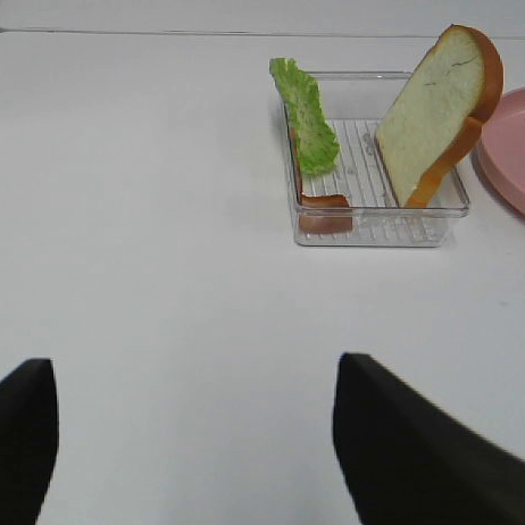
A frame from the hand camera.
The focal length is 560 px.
<question>Give the end-effector-frame move to the bread near x=431, y=125, all three parts. (in inches)</question>
<answer>Right by 7.9 inches, then up by 0.1 inches, then forward by 14.4 inches.</answer>
<question>how far ahead along the gripper direction is the lettuce
(in inches)</question>
<answer>Approx. 16.4 inches.</answer>
<question>Is the lettuce on the left or right of the gripper as seen in the photo?</question>
<answer>Right.</answer>
